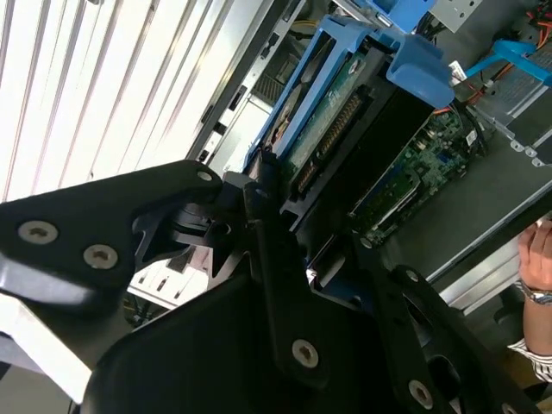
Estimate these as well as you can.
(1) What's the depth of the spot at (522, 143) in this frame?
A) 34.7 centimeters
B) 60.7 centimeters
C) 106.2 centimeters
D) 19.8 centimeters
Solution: A)
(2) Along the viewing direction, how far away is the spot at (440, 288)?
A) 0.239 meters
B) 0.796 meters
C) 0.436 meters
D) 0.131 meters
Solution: C)
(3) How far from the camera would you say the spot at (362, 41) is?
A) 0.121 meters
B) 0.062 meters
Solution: A)
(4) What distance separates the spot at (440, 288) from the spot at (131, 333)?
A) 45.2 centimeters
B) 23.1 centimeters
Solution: A)
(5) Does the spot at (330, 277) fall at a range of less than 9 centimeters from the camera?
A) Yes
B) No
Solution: B)
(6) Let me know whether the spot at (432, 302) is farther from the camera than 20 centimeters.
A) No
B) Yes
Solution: A)
